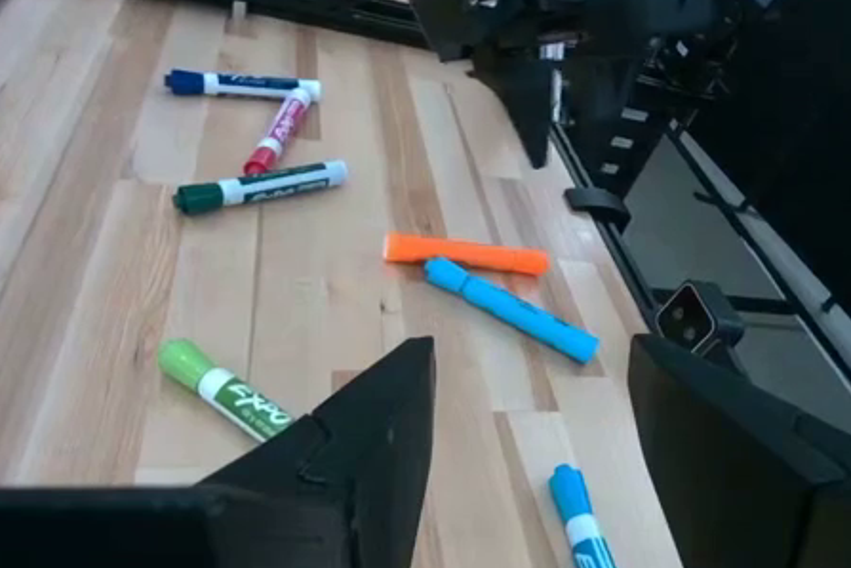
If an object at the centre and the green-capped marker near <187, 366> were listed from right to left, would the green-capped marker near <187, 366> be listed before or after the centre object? after
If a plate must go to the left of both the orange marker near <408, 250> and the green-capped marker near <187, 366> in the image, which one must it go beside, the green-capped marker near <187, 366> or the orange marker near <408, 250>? the green-capped marker
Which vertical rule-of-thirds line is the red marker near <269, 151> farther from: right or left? right
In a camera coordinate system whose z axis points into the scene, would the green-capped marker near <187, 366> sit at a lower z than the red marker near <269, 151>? yes
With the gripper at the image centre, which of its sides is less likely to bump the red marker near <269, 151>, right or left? right
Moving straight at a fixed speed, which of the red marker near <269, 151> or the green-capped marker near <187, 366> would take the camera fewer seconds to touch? the green-capped marker
